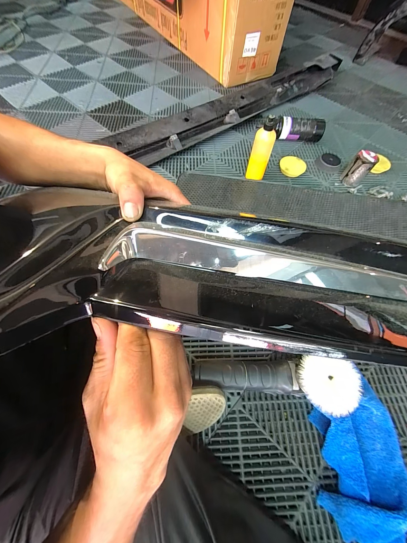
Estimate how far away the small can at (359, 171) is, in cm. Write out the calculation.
Endpoints: (372, 151), (345, 185)
Physical size ≈ 16.3 cm
Size in the image = √((372 − 345)² + (185 − 151)²) = 43 px
Focal length ≈ 220 px
Distance from the camera = focal length × physical size / size in the image = 220 × 16.3 / 43 = 83.4 cm
